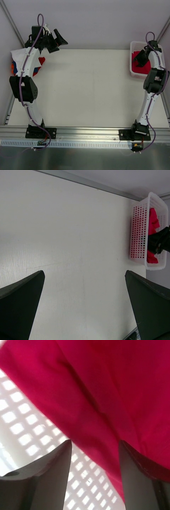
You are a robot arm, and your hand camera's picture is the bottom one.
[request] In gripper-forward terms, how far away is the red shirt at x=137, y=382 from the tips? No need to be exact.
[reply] 3cm
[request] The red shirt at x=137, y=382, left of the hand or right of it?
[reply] Right
